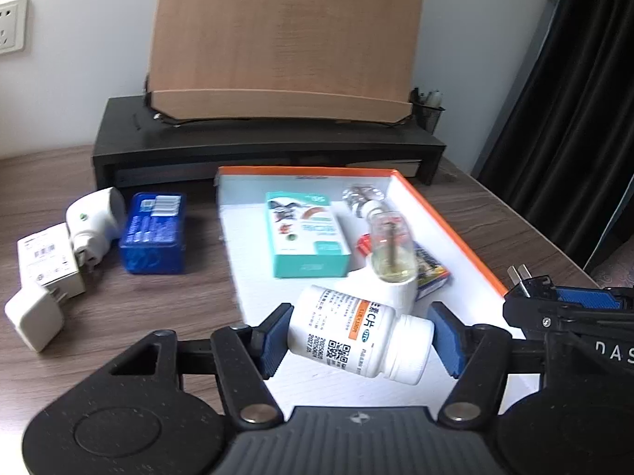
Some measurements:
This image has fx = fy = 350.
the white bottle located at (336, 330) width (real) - 1.1 inches
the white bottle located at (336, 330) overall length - 2.2 inches
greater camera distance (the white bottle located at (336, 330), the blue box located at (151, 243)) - the blue box
